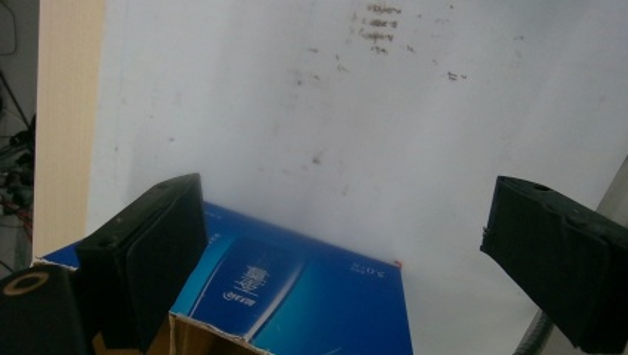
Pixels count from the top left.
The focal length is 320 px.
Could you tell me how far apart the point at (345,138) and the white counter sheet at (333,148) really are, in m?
0.015m
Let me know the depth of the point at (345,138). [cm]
30.8cm
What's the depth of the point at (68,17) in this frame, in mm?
328mm
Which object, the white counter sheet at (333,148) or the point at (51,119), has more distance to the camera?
the point at (51,119)
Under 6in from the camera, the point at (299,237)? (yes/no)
no
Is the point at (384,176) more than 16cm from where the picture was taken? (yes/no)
yes
